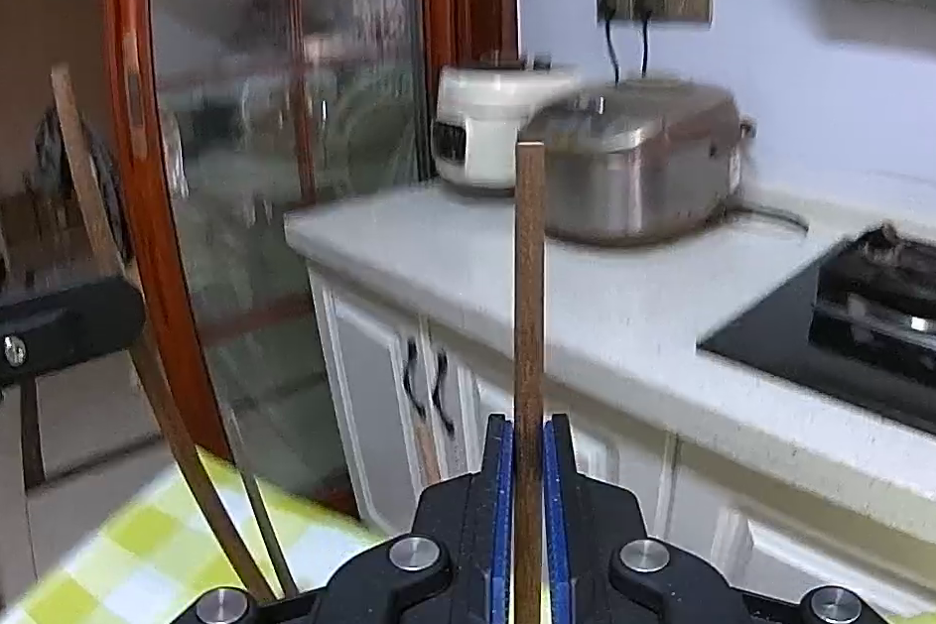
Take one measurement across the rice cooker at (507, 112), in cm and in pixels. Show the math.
Actual size ≈ 20.8 cm
Endpoints: (506, 189), (509, 68)
Apparent size = sqrt((509 - 506)^2 + (189 - 68)^2) = 121 px
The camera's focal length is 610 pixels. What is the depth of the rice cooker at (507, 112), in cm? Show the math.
Depth = focal length * actual size / apparent size = 610 * 20.8 / 121 = 104.9 cm
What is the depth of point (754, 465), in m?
0.442
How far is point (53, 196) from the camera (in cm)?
173.2
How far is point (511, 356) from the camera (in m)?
0.688
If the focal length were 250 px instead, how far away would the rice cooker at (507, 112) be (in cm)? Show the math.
Depth = focal length * actual size / apparent size = 250 * 20.8 / 121 = 43.0 cm
